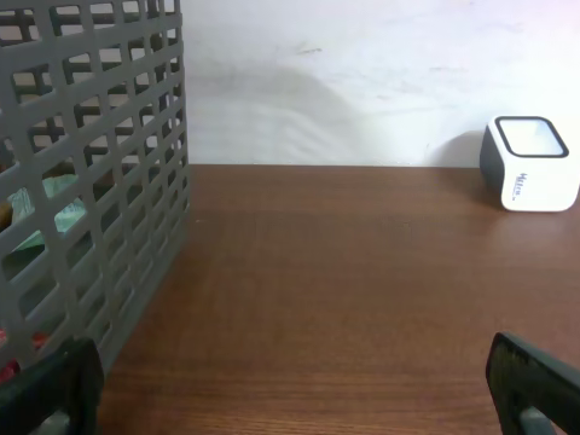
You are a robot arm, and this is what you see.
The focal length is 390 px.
what is distance of the spot at column 208, row 80 to the camera
(Unit: cm) No need to be exact. Write numbers in words. Answer: Fifty-nine centimetres.
what is distance of the spot at column 207, row 338 to the camera
(Unit: cm) No need to be exact. Write numbers in words. Answer: Thirty-two centimetres.
what is distance of the spot at column 446, row 224 to the camera
(Unit: cm) No need to be exact. Write numbers in words. Answer: Forty-seven centimetres.
what is distance of the spot at column 502, row 57 to the camera
(Unit: cm) No need to be exact. Write numbers in words. Answer: Fifty-three centimetres.
